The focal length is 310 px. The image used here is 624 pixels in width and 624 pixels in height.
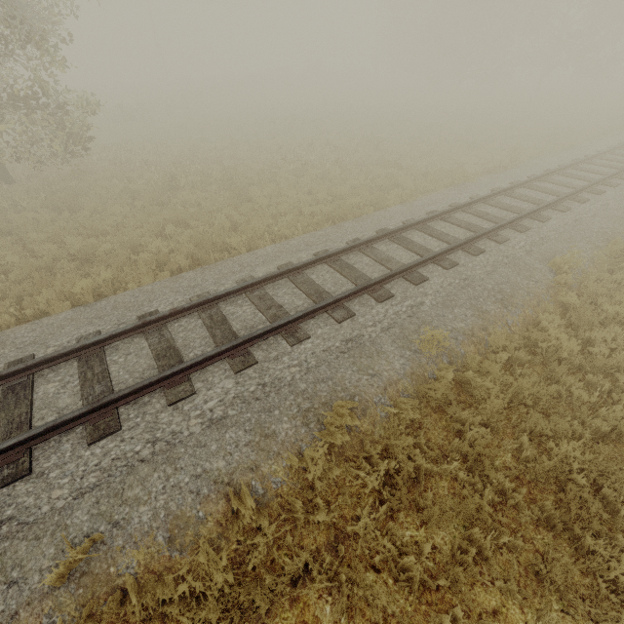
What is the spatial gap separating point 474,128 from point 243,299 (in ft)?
75.1

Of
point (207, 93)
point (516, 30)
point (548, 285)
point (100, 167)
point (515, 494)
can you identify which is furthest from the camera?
point (207, 93)

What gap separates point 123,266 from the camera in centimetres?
874

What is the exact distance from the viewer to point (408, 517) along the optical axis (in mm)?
4164

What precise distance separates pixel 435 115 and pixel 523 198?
63.5 ft

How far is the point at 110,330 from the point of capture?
240 inches

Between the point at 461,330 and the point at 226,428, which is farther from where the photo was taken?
the point at 461,330

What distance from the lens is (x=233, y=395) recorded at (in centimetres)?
493

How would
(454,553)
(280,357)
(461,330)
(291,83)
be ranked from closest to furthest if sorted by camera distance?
(454,553), (280,357), (461,330), (291,83)

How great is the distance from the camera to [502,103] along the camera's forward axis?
88.5 feet

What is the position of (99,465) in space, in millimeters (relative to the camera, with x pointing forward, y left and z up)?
(4137, 2812, -2036)

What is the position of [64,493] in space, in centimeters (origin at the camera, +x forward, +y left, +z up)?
(392, 311, -229)

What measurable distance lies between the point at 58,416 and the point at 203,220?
7.56m

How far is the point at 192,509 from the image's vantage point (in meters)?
3.87

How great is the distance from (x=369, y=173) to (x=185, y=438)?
529 inches

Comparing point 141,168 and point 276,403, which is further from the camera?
point 141,168

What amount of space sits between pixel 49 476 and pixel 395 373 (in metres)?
5.10

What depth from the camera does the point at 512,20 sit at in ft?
98.9

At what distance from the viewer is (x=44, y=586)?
10.8 ft

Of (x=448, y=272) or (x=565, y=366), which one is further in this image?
(x=448, y=272)
